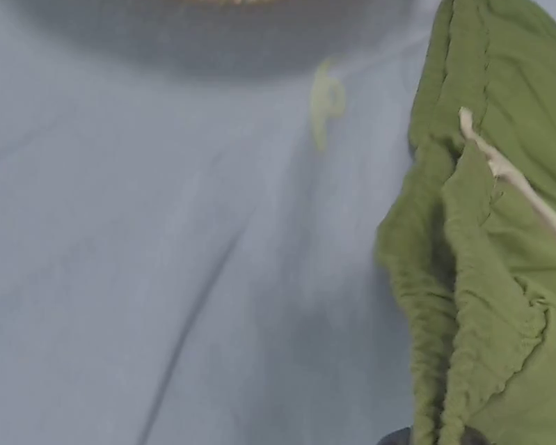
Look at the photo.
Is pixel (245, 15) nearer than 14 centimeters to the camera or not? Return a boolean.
false

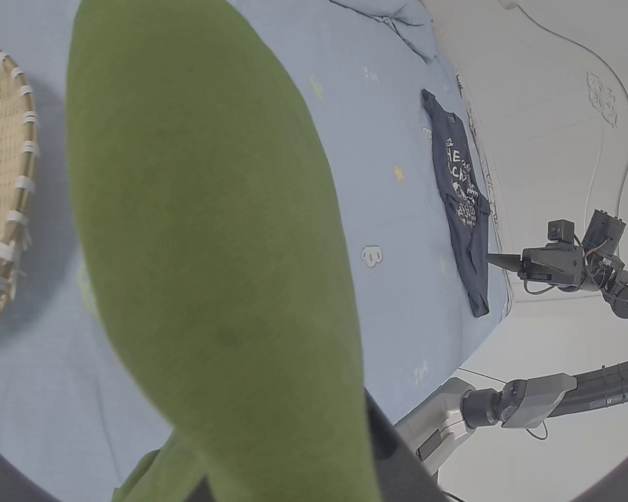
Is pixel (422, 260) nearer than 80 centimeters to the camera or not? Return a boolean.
true

